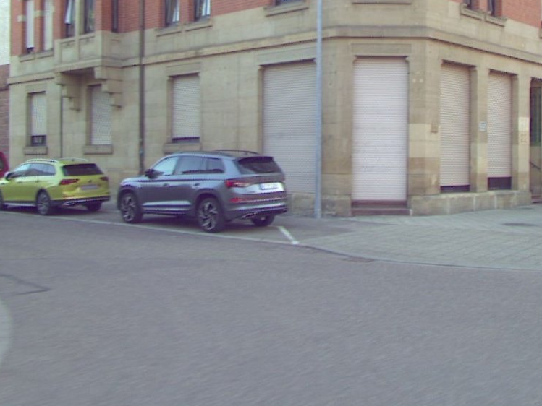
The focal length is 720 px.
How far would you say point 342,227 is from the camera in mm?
15198

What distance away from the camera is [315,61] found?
1816 centimetres

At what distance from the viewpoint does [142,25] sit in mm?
22140

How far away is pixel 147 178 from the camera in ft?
53.9

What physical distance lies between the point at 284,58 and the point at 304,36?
0.94 metres

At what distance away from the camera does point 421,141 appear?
17626 mm

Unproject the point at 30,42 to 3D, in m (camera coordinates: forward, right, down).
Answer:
(27.26, -9.39, -6.01)

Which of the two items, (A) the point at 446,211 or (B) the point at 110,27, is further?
(B) the point at 110,27

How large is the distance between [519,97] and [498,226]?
7671 mm

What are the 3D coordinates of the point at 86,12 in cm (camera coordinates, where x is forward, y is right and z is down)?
(2344, -620, -614)

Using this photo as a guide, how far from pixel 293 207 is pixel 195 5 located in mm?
6928

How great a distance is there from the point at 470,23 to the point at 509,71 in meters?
2.91

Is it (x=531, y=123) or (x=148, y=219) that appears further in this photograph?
(x=531, y=123)

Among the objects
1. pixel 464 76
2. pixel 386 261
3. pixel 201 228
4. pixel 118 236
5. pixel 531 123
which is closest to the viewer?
pixel 386 261

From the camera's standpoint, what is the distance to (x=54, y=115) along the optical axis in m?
25.9

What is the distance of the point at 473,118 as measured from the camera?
19561mm

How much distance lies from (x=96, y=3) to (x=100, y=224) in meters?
8.60

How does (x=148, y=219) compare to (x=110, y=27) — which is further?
(x=110, y=27)

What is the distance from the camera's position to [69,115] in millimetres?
25034

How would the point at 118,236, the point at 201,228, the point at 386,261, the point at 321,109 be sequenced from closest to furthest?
the point at 386,261, the point at 118,236, the point at 201,228, the point at 321,109

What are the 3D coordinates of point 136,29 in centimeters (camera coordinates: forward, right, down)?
(2236, -428, -528)

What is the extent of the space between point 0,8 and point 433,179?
1968 cm

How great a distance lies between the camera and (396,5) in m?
17.4
